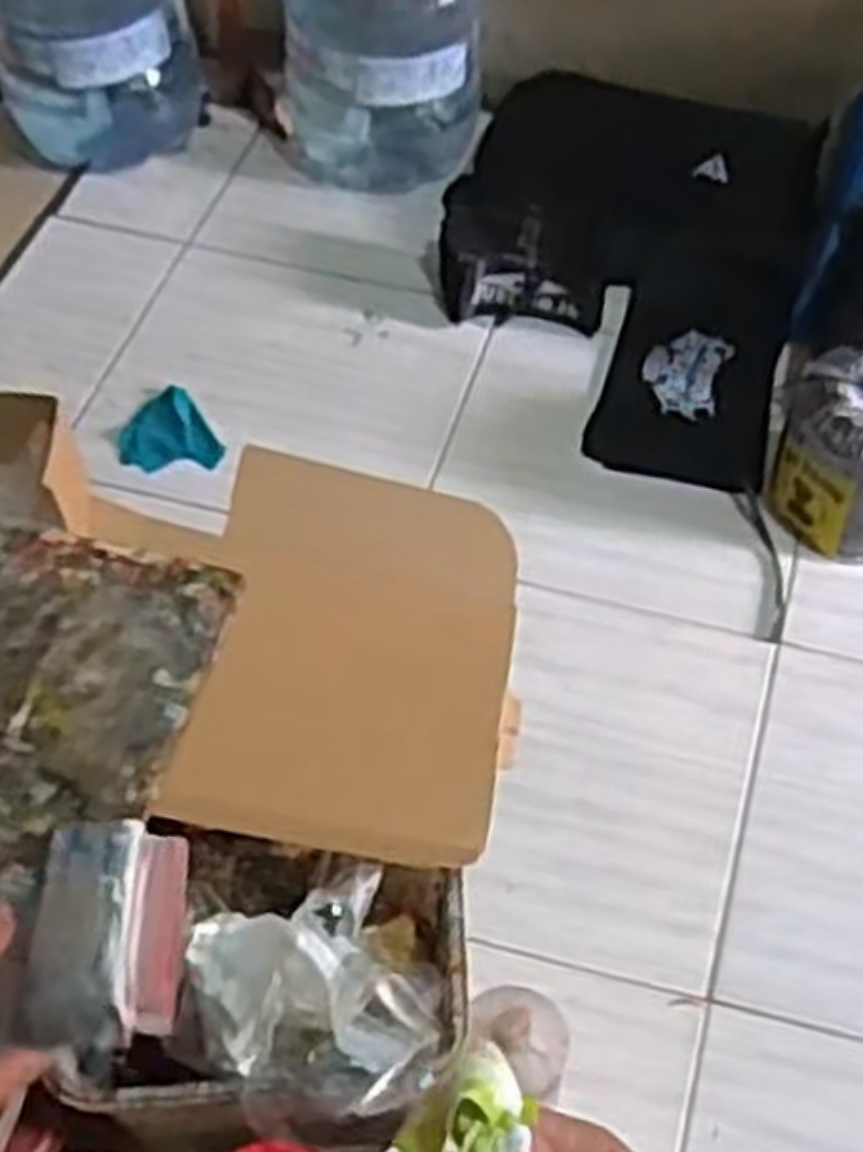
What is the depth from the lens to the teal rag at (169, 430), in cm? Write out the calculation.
Edges: (115, 447), (225, 447)
Physical size across the line of sight: about 12.0 cm
Size in the image = 225 - 115 = 110 px
Focal length: about 1400 px
Distance from the camera = focal length * physical size / size in the image = 1400 * 12.0 / 110 = 152.7 cm
